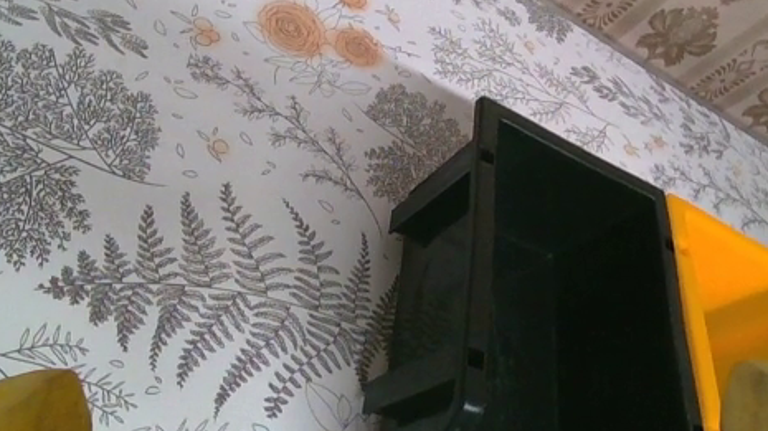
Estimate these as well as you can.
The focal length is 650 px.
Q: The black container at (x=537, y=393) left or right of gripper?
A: right
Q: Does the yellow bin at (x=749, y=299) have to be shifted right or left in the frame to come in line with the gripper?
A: left
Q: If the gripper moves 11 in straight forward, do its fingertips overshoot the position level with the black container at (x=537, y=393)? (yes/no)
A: yes
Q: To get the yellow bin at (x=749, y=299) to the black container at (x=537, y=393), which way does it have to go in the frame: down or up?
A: down
